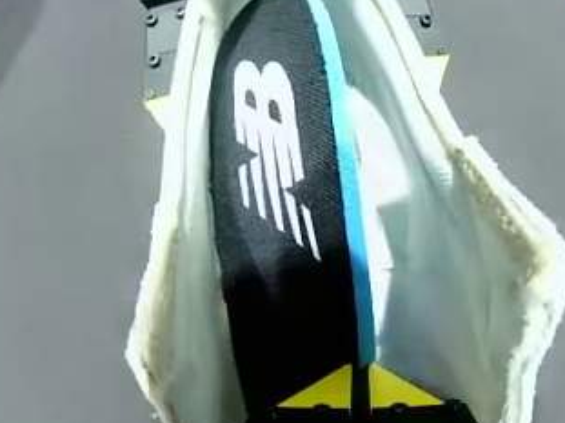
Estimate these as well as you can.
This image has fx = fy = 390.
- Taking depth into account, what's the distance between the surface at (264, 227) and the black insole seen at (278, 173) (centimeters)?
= 1.6
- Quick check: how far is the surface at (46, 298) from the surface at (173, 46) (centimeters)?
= 14.7
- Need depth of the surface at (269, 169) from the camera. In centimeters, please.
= 10.9
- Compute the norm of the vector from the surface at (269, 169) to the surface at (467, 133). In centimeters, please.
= 12.7
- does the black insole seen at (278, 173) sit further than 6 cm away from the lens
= yes
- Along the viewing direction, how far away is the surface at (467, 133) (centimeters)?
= 18.3
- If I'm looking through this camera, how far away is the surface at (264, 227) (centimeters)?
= 11.2
